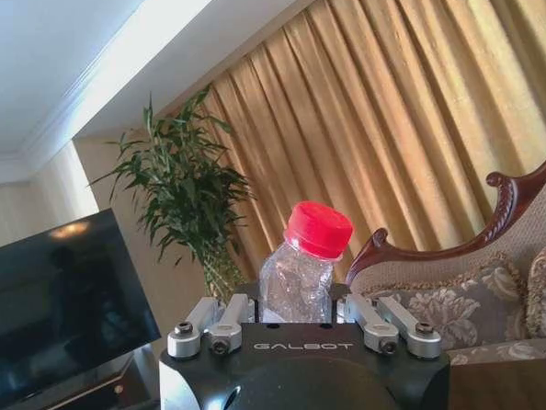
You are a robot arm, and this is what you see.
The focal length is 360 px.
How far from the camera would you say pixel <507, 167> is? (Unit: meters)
Roughly 1.887 meters.
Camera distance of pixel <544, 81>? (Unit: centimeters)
That's 177.5 centimeters.
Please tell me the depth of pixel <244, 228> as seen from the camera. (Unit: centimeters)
About 293.4 centimeters from the camera.
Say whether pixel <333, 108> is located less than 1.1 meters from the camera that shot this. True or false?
false
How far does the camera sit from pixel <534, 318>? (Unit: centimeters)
Pixel <534, 318> sits about 122.6 centimeters away.
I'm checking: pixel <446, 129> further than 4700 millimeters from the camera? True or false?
false
